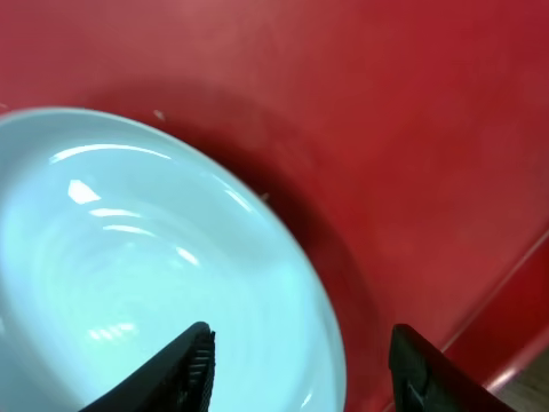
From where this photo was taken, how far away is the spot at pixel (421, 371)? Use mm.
about 70 millimetres
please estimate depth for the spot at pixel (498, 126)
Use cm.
about 11.0 centimetres
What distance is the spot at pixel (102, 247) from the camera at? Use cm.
about 16.7 centimetres
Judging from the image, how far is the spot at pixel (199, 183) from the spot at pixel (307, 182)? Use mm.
about 40 millimetres
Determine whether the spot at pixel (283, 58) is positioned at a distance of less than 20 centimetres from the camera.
yes
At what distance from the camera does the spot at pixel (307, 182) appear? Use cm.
about 13.4 centimetres
